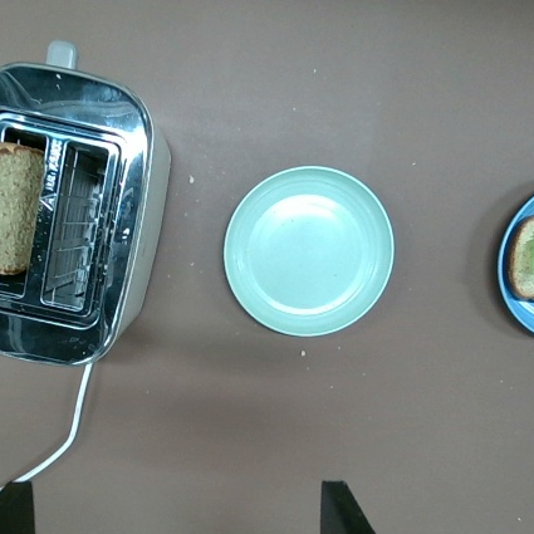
Which one would leave more free room on a small plate if set down on it, the top slice seen at (0, 176) or the plate seen at (308, 251)?
Answer:
The top slice.
Gust hitting the top slice seen at (0, 176) on its centre-facing side: would it move left or right in the photo?
Answer:
Left.
If both sat the same distance from one lamp, which of the top slice seen at (0, 176) or the plate seen at (308, 251) would cast the smaller shadow?
Answer:
The top slice.
